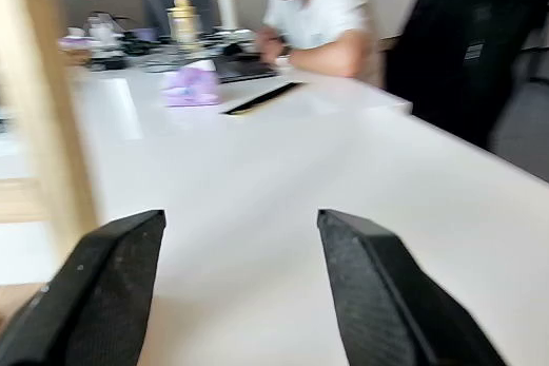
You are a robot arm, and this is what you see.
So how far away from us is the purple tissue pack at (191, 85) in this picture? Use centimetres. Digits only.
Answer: 68.7
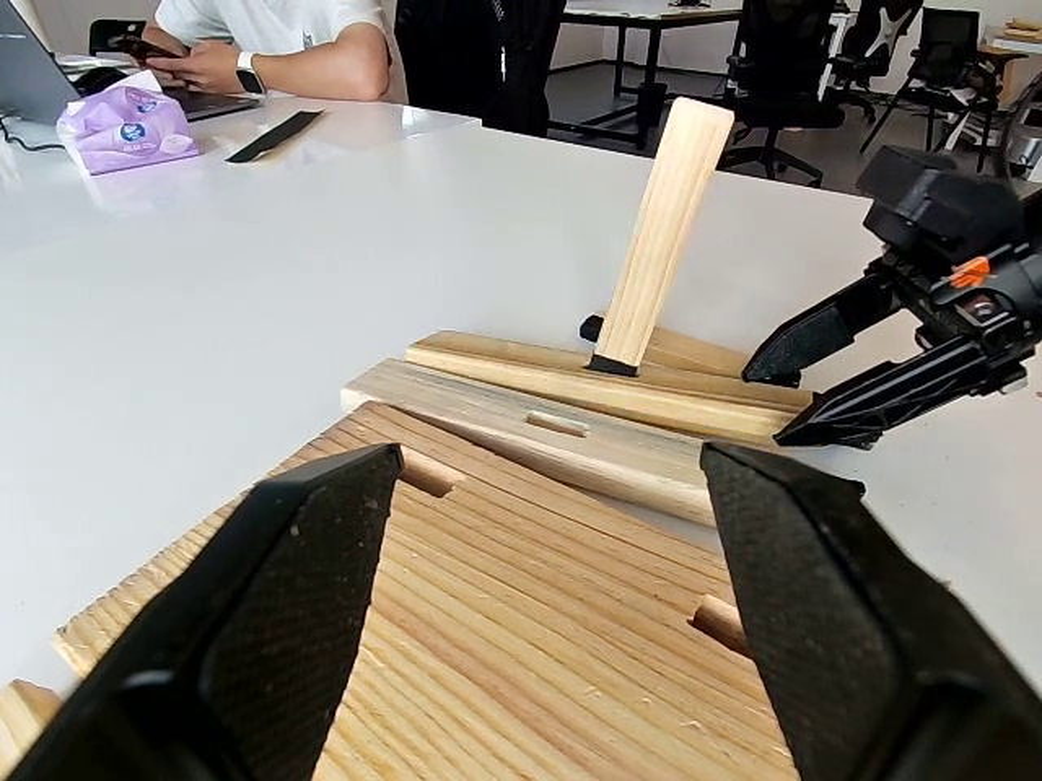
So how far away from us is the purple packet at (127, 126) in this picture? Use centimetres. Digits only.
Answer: 53.3
